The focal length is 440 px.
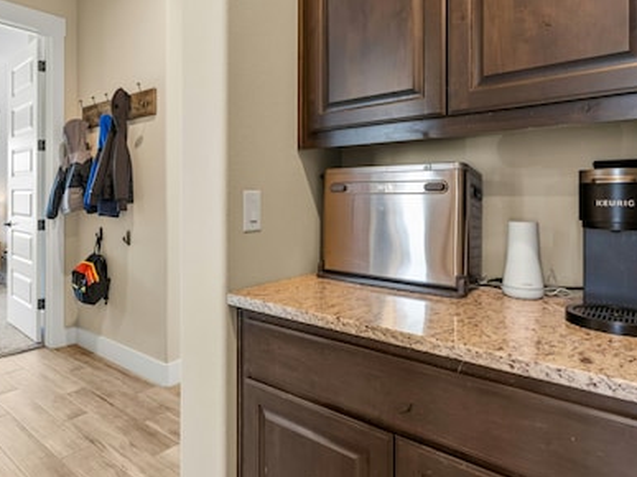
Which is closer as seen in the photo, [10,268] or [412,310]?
[412,310]

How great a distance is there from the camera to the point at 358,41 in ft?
4.26

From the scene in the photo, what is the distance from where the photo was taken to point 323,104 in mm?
1380

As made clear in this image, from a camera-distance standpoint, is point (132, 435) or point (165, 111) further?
point (165, 111)

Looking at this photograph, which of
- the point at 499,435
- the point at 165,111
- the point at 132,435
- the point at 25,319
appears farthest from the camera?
the point at 25,319

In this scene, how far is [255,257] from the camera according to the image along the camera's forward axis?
4.29 ft

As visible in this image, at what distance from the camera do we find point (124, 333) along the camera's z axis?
9.59 feet

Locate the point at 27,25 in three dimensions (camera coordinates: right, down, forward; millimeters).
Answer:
(-2107, -1547, 2769)

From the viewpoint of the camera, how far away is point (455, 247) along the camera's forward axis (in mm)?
1260

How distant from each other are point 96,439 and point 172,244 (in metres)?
1.11

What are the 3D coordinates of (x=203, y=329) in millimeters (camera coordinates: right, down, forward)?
(-347, 267, 1289)

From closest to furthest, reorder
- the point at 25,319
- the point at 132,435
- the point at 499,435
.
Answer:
1. the point at 499,435
2. the point at 132,435
3. the point at 25,319

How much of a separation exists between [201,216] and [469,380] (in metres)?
0.77

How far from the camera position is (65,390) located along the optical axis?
2.54m

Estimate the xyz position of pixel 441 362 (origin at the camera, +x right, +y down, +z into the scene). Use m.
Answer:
(0.23, 0.24, 0.94)

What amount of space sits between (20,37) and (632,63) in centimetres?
547

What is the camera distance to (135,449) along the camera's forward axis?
2.05 meters

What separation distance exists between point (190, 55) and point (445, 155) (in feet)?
2.88

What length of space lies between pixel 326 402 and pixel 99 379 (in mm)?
2243

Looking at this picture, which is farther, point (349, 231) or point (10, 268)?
point (10, 268)

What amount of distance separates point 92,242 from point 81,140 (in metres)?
0.77

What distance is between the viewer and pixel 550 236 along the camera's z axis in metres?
1.39

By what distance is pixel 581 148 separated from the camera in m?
1.32
